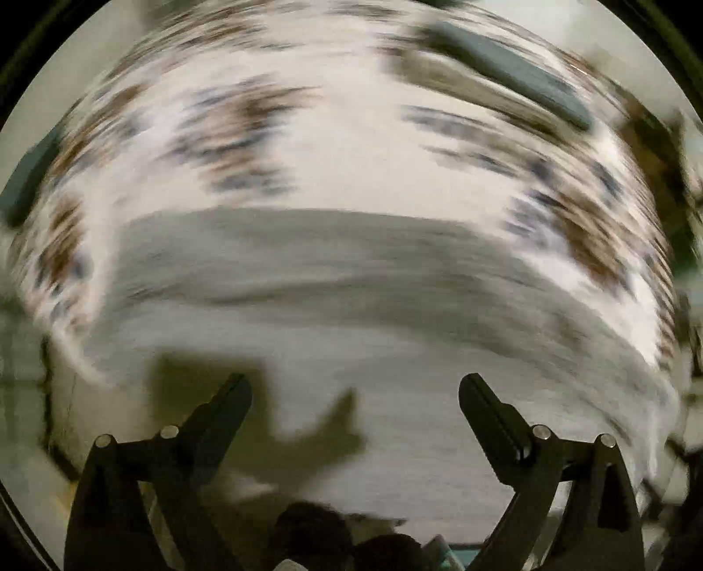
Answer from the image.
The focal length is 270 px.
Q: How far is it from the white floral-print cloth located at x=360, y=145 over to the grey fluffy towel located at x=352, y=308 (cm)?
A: 16.9cm
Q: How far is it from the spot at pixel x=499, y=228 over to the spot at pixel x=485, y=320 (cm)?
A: 9.0cm
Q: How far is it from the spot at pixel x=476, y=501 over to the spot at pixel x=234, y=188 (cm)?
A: 41.3cm
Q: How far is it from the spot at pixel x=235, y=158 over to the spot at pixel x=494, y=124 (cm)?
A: 33.9cm
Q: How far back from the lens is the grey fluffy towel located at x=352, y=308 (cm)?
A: 22.9cm
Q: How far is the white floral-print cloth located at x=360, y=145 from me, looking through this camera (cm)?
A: 24.7cm
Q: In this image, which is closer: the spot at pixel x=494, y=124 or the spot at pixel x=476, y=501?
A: the spot at pixel x=476, y=501
